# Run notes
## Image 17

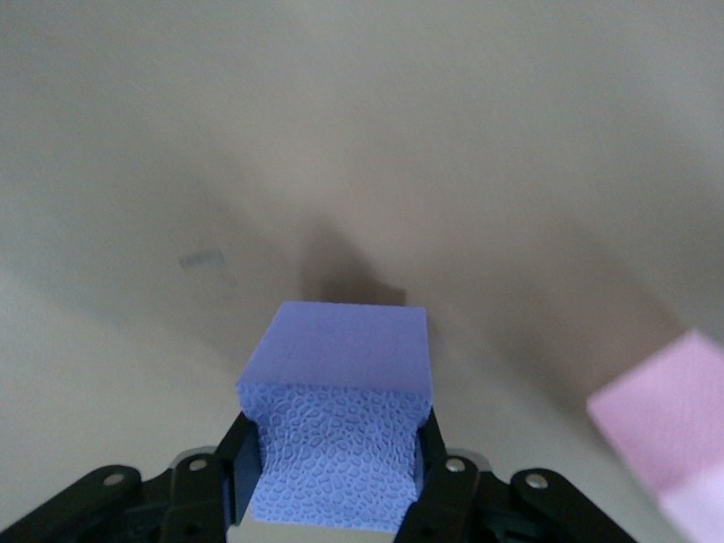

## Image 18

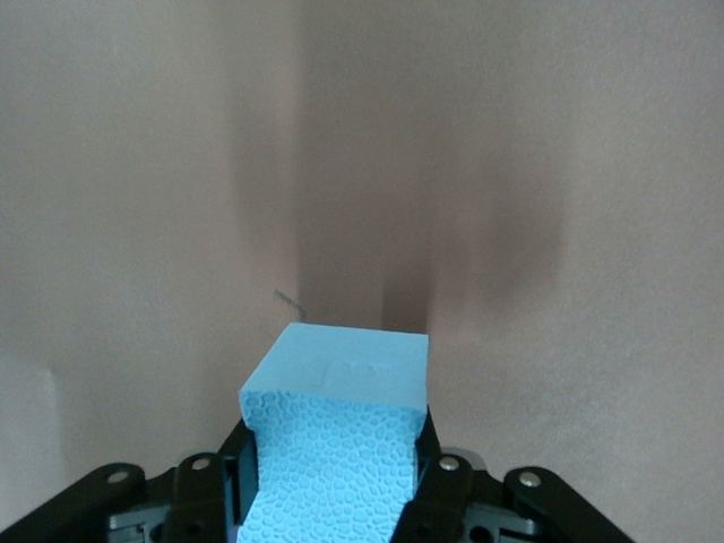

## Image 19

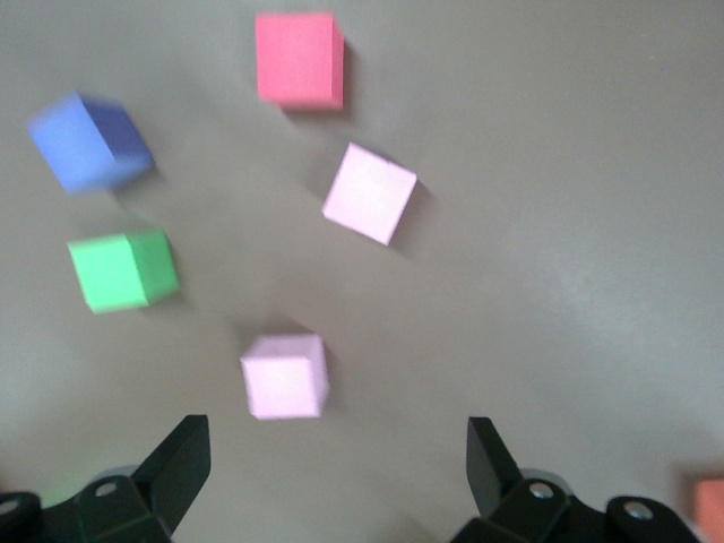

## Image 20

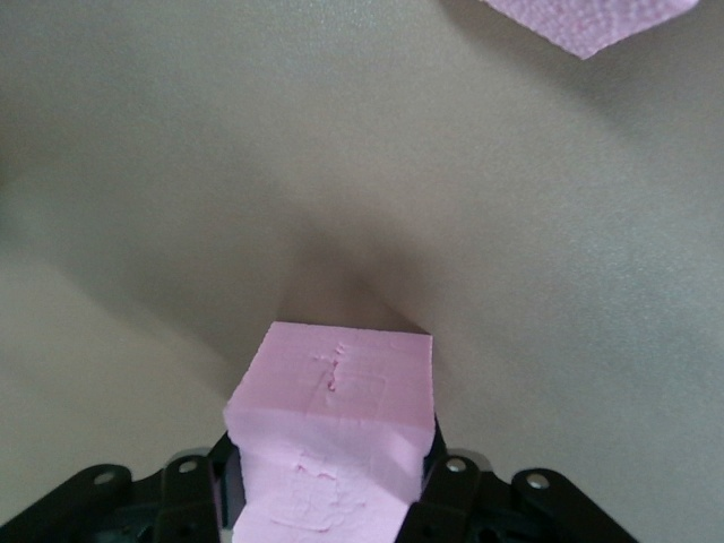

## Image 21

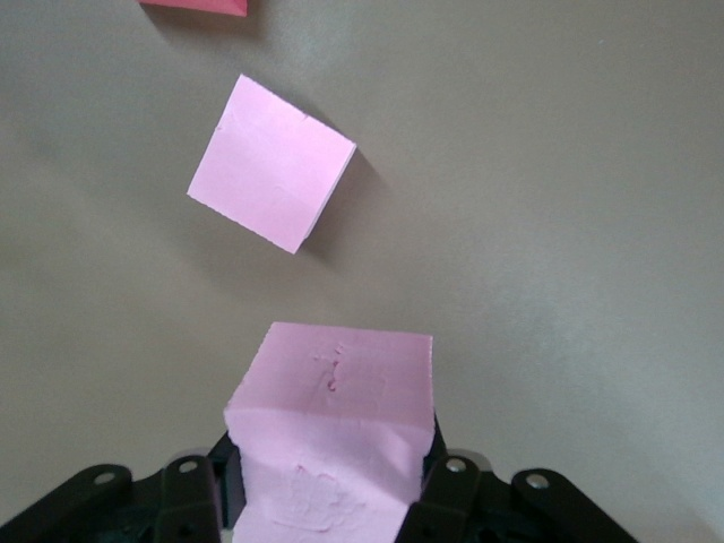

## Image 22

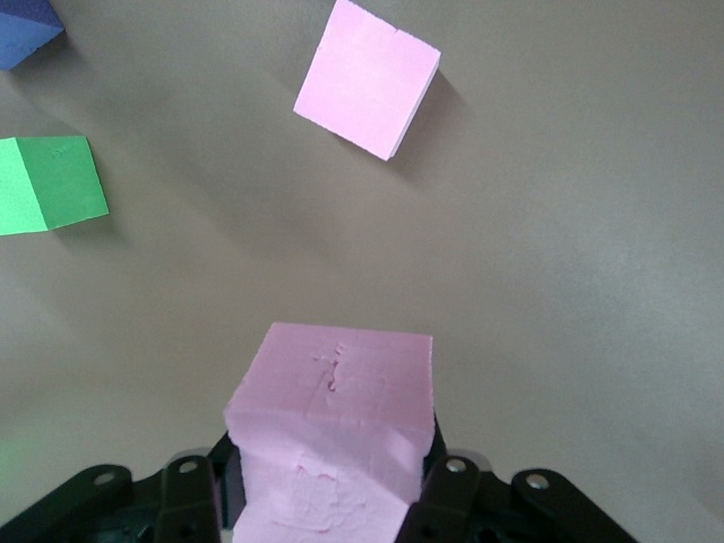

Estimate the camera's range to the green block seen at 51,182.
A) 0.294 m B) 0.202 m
A) 0.294 m
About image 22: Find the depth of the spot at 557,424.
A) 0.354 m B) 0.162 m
A) 0.354 m
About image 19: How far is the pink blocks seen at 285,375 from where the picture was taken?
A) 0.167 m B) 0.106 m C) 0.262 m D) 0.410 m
D) 0.410 m
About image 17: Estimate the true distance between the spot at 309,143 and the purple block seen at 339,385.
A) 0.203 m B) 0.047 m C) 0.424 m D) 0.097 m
D) 0.097 m
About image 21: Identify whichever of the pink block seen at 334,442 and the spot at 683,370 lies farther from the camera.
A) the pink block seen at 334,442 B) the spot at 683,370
B) the spot at 683,370
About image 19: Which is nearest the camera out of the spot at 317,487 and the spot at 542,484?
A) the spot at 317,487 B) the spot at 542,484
B) the spot at 542,484
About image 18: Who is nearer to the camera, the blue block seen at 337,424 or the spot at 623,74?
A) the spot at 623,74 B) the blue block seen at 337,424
B) the blue block seen at 337,424
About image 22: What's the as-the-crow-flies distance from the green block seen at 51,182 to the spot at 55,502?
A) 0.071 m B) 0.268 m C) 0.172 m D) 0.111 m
B) 0.268 m
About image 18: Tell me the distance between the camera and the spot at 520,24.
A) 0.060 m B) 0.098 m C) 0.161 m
C) 0.161 m
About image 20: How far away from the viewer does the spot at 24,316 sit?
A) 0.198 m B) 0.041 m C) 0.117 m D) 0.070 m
A) 0.198 m
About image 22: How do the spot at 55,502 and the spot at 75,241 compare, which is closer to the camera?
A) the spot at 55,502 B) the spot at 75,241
A) the spot at 55,502
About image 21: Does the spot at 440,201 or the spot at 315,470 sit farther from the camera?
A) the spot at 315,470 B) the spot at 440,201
B) the spot at 440,201
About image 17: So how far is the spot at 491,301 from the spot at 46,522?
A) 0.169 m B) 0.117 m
A) 0.169 m
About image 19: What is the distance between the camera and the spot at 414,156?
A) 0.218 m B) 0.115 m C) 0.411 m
C) 0.411 m
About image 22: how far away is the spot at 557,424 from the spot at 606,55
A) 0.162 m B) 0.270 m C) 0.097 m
B) 0.270 m
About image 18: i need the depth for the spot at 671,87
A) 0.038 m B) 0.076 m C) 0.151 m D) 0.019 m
C) 0.151 m
